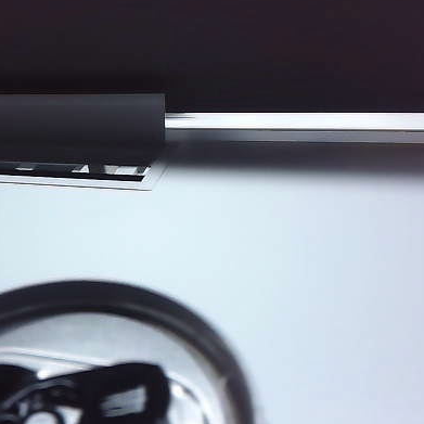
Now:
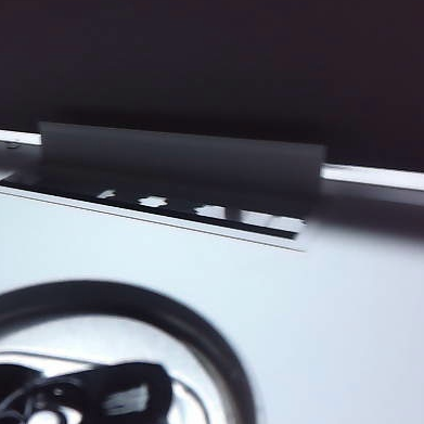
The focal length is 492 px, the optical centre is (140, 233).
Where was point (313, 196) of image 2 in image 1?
[160, 144]
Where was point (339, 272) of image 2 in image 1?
[182, 203]
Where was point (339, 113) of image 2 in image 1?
[173, 62]
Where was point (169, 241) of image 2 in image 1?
[26, 197]
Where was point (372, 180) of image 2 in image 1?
[211, 124]
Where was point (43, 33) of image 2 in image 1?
out of view
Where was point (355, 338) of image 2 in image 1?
[192, 254]
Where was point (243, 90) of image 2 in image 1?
[84, 46]
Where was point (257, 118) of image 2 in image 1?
[101, 73]
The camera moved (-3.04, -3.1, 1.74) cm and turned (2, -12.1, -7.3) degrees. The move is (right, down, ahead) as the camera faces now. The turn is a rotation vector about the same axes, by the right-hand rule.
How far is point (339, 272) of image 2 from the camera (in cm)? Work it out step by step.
Same point in image 1: (182, 203)
Lens distortion: small
Without the rotation = (182, 203) rotated by (-2, 12.1, 7.3) degrees = (292, 232)
Shift in x = 292 − 339 = -47 px
Pixels from centre = 292 − 140 = 152 px
Depth = (focal length × move right − pixels from centre × move ahead) ÷ shift = (492 × (-3.04) − 152 × 1.74) ÷ (-47) = (-1495.68 − 264.48) ÷ (-47) = -1760.16 ÷ (-47) = 37.5 cm
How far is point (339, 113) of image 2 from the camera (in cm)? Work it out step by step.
Same point in image 1: (173, 62)
Lens distortion: small
Without the rotation = (173, 62) rotated by (-2, 12.1, 7.3) degrees = (301, 87)
Shift in x = 301 − 339 = -38 px
Pixels from centre = 301 − 140 = 161 px
Depth = (focal length × move right − pixels from centre × move ahead) ÷ shift = (492 × (-3.04) − 161 × 1.74) ÷ (-38) = (-1495.68 − 280.14) ÷ (-38) = -1775.82 ÷ (-38) = 46.7 cm
